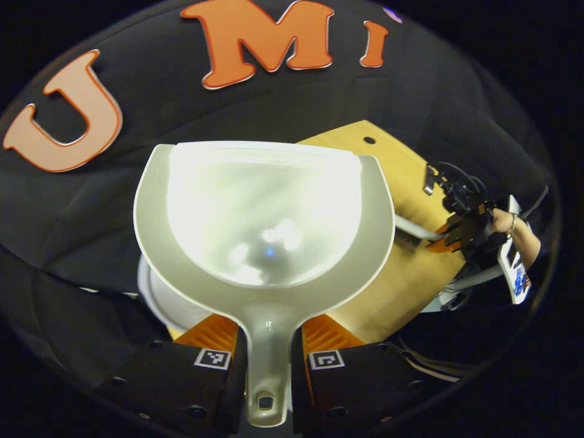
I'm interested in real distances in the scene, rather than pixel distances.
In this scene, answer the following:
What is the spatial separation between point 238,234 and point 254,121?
35.3 cm

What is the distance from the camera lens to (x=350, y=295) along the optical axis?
0.114 metres

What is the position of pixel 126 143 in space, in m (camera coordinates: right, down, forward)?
(-0.305, -0.169, 0.241)

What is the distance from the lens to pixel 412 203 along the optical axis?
43.8cm

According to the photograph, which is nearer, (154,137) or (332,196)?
(332,196)

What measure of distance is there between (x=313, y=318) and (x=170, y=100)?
408mm

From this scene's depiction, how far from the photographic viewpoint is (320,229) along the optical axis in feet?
0.512

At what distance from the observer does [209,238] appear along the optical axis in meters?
0.142

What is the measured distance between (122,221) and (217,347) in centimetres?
49.0

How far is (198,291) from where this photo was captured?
0.108 m

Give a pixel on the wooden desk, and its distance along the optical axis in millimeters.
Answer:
(412, 280), 362 millimeters

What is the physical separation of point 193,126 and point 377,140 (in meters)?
0.544

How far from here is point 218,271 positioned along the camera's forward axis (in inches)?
5.43

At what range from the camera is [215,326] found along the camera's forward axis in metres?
0.090

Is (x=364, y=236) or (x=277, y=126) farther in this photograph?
(x=277, y=126)

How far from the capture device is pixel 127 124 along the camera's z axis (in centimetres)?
21.5

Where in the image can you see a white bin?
(163, 298)

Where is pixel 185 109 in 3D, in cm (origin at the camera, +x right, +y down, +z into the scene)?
(-18.9, -23.8, 27.0)

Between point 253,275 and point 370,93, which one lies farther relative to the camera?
point 370,93
